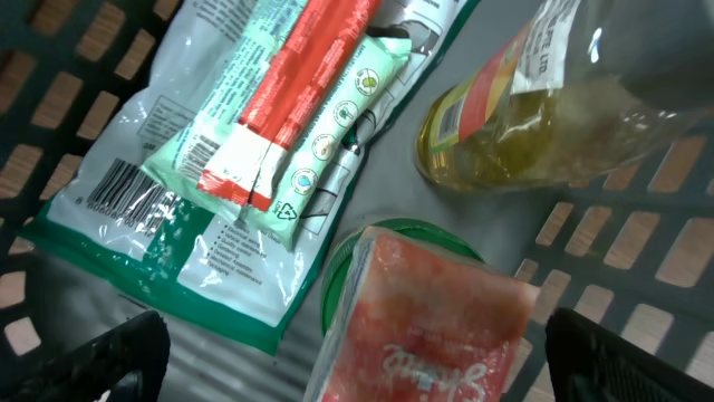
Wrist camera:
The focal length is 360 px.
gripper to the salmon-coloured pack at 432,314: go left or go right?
right
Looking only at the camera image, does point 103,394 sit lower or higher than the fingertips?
lower
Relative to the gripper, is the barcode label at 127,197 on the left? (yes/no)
yes
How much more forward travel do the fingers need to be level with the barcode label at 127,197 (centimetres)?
approximately 9.0 centimetres
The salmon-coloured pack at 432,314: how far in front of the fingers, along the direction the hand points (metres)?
approximately 0.008 metres
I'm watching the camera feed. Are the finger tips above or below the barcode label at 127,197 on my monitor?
below
